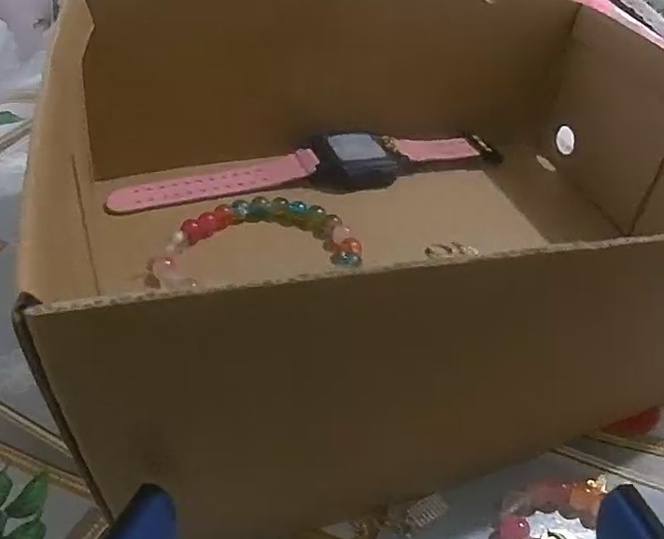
Is the spot at pixel x=91, y=28 farther from the camera than the spot at pixel x=560, y=537, or is it the other way around? Answer: spot at pixel x=91, y=28
Let me know whether the spot at pixel x=330, y=101 is farther from the camera than 20 cm. (Y/N) Answer: Y
i need the depth for the spot at pixel x=98, y=187
In cm, please. Digits only. Answer: 28.2
Answer this for the image: the spot at pixel x=469, y=458 closer to the camera than the spot at pixel x=14, y=227? (Y/N) Answer: Y
Estimate the distance between the camera and the spot at pixel x=116, y=264. In cm, please. Digits only. Answer: 24.2
Give an estimate of the distance between the spot at pixel x=98, y=187 and the spot at pixel x=91, y=28. In cm, please. Digits only. Answer: 8.7
